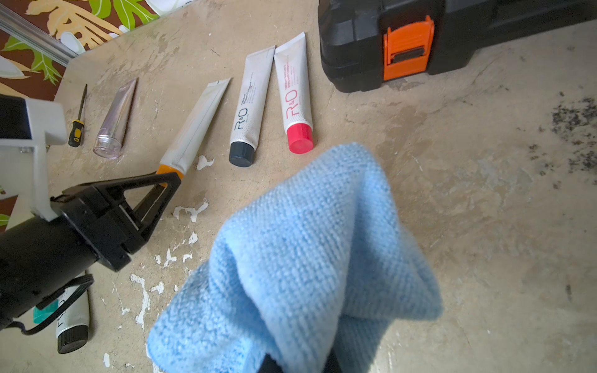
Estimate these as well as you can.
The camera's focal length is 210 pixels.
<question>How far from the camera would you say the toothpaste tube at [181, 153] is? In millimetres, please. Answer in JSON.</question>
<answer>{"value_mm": 261}</answer>
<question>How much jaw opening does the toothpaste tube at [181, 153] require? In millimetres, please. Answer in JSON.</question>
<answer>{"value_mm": 32}</answer>
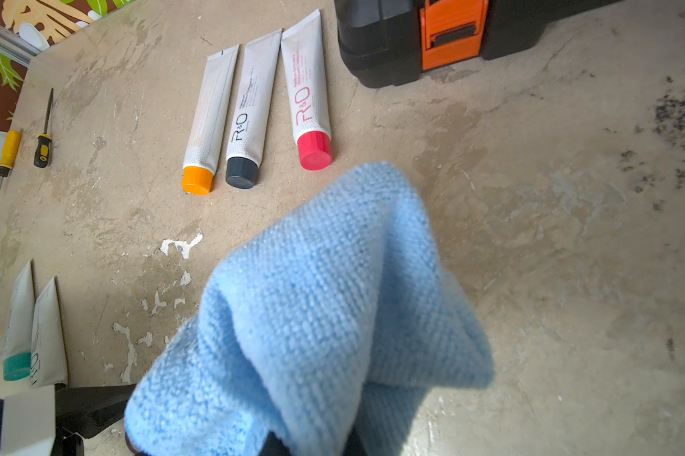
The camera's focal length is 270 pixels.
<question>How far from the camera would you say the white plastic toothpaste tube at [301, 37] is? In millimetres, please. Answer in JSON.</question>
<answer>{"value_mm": 270}</answer>
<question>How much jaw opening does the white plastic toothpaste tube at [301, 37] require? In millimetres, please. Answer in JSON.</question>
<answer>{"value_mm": 35}</answer>
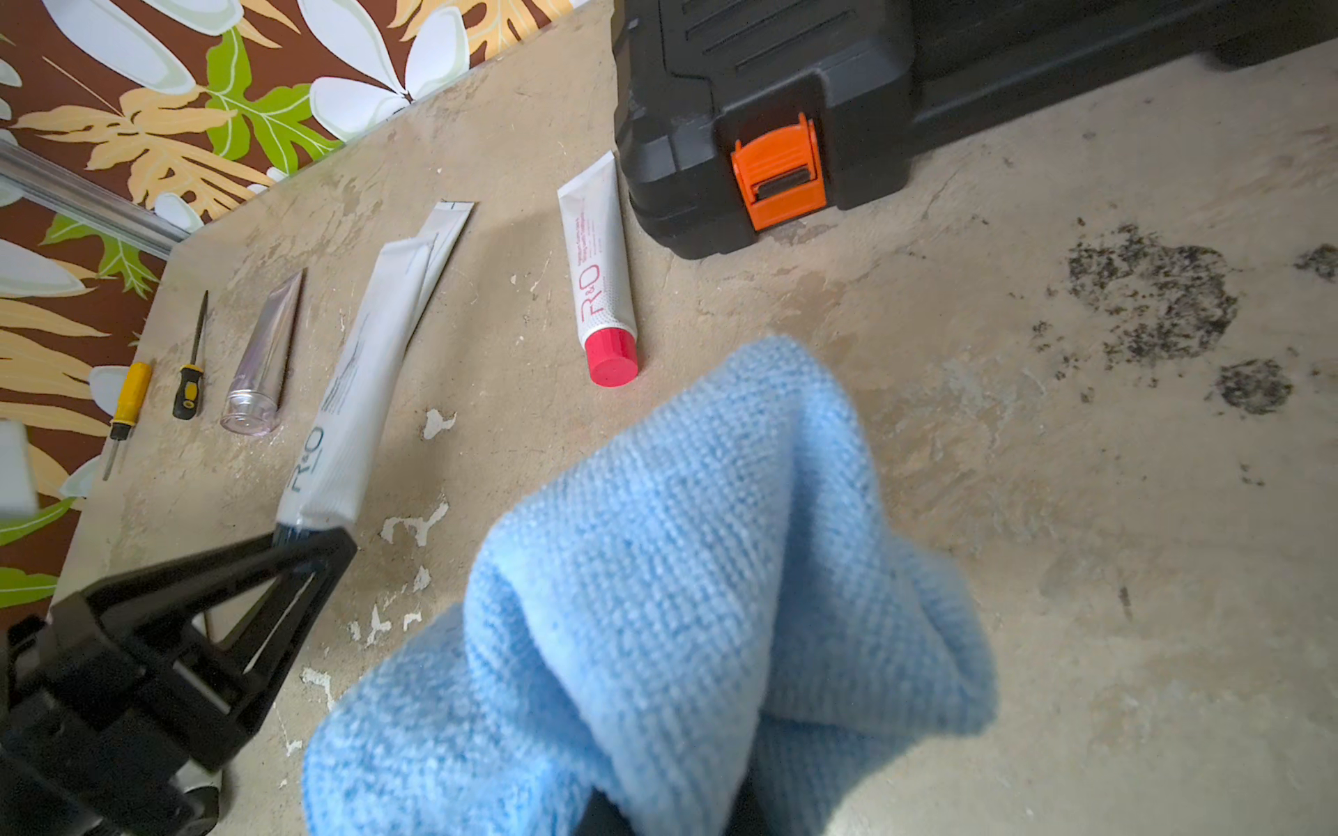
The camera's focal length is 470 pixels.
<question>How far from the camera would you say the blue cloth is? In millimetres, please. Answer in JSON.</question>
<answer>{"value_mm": 63}</answer>
